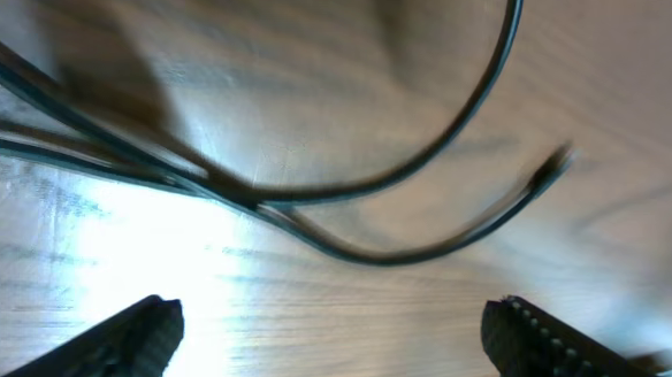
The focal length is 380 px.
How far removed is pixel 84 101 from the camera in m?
0.11

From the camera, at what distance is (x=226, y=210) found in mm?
142

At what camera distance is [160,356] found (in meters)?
0.09

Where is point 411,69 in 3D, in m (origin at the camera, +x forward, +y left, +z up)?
(0.145, -0.029, 0.046)

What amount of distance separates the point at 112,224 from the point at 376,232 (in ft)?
0.36

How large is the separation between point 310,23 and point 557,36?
0.382 feet

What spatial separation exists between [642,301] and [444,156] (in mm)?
326

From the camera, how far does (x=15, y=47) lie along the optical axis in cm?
9.7

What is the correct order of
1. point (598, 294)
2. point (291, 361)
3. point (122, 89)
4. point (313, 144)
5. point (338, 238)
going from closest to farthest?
point (122, 89) < point (313, 144) < point (338, 238) < point (291, 361) < point (598, 294)

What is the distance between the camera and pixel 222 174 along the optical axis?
0.444 feet

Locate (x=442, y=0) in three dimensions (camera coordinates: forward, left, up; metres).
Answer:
(0.137, -0.039, 0.069)

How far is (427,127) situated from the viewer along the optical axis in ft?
0.53

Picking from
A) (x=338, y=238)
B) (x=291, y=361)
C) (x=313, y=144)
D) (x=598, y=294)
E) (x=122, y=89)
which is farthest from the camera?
(x=598, y=294)

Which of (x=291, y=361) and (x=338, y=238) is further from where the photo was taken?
(x=291, y=361)

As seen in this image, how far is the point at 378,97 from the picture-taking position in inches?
5.70

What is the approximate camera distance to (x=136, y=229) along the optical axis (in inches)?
5.20

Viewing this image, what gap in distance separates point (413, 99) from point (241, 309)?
4.66 inches

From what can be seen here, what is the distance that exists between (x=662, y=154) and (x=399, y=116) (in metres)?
0.21

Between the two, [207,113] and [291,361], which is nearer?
[207,113]

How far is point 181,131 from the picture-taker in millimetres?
123

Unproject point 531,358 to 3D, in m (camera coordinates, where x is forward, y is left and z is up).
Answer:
(0.081, -0.042, -0.037)

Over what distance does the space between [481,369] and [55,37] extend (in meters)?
0.32

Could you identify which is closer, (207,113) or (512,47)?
(207,113)
